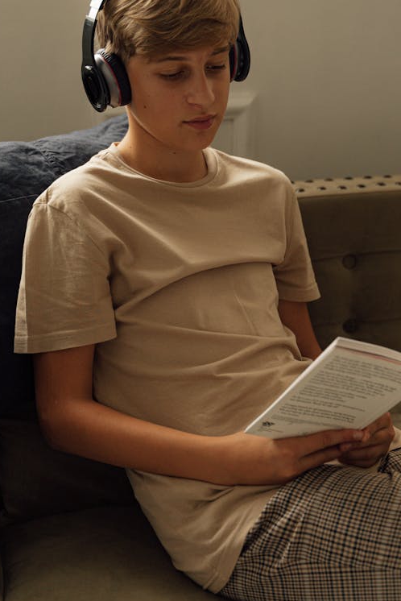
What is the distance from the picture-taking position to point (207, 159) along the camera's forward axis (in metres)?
1.33

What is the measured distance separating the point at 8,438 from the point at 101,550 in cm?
21

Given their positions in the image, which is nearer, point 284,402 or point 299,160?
point 284,402

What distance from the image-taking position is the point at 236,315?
1253 mm

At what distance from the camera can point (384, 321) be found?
5.36ft

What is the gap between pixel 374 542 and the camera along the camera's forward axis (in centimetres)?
105

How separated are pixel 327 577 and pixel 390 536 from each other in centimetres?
8

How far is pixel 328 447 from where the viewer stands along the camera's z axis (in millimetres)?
1133

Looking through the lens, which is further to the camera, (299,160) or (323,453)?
(299,160)

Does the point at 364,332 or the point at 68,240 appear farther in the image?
the point at 364,332

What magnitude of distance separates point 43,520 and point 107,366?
238 millimetres

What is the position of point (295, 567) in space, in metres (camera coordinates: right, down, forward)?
(0.11, 0.30, 1.07)

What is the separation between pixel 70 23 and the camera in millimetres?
1659

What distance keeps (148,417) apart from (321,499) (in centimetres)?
25

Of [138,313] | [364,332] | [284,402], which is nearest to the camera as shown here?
[284,402]

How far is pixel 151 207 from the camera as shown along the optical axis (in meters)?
1.23

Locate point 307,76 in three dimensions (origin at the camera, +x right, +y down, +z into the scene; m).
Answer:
(0.21, -0.44, 1.82)

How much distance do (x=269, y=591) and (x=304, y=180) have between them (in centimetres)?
91

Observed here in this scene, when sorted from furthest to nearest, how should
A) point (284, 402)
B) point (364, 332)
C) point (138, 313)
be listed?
point (364, 332) → point (138, 313) → point (284, 402)

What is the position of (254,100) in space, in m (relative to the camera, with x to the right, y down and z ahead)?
(0.11, -0.39, 1.80)

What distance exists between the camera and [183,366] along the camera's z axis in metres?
1.21

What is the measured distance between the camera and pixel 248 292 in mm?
1283

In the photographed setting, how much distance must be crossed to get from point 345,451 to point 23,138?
89cm
